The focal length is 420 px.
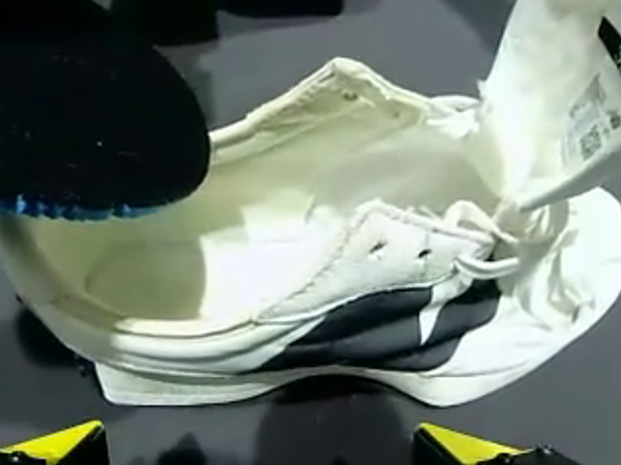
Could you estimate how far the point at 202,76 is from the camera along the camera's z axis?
0.953 ft

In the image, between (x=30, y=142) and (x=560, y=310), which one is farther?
(x=560, y=310)

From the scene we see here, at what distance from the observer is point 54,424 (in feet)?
0.542

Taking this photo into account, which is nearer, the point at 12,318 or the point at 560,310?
the point at 560,310

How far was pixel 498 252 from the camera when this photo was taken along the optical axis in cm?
12.4

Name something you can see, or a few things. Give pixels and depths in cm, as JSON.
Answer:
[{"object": "shoe", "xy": [354, 284], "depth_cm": 10.9}]

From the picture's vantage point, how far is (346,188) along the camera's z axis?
17.3 centimetres

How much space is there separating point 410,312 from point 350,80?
0.074m

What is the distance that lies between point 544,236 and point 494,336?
5.0 centimetres

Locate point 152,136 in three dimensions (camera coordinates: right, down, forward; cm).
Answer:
(-3.7, -2.4, 9.6)

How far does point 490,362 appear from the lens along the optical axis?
158 millimetres

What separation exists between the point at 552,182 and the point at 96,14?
0.417 feet

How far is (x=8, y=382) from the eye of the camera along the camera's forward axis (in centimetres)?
17.2

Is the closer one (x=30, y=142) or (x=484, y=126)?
(x=30, y=142)

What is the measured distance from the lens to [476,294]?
142mm

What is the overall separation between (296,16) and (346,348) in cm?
30.7

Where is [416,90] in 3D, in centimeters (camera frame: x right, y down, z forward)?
(7.9, -10.6, 29.5)

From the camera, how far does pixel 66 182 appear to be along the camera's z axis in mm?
68
